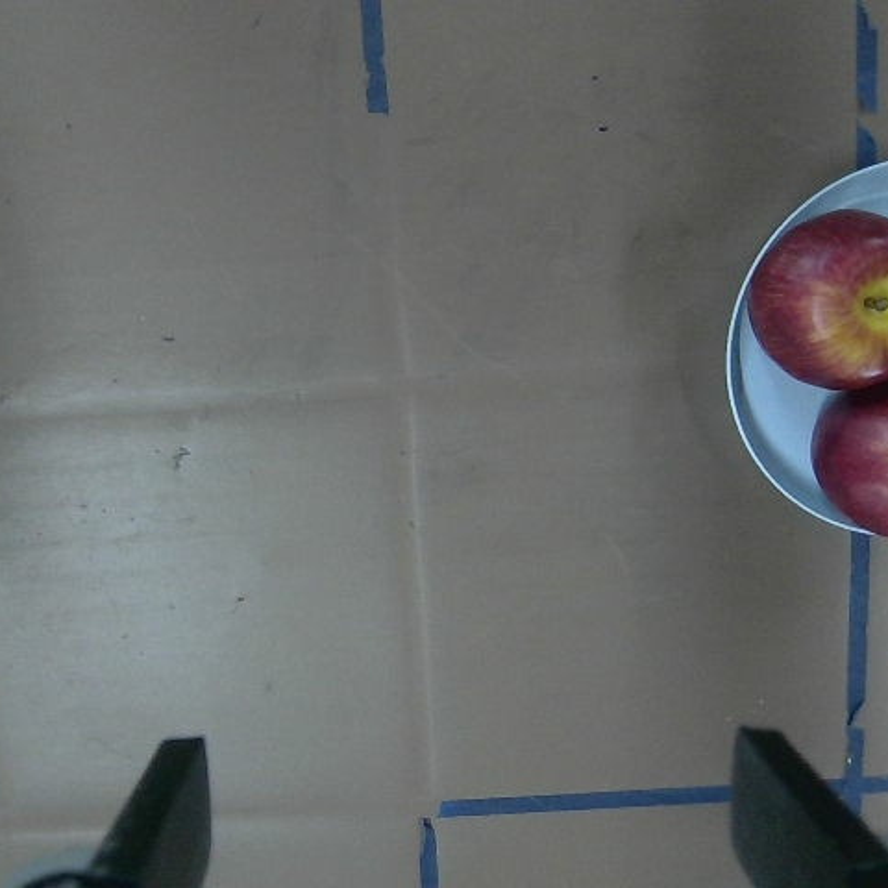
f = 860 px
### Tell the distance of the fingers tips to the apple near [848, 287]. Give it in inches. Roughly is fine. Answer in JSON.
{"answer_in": 11}

